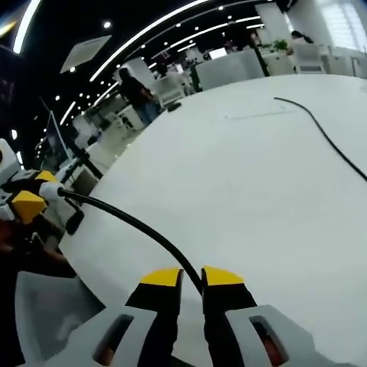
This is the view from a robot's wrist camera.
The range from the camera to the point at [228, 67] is 0.855 metres.
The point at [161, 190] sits 0.370 metres from the camera.
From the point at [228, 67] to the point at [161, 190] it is 1.006 metres.
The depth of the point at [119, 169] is 0.611 metres.
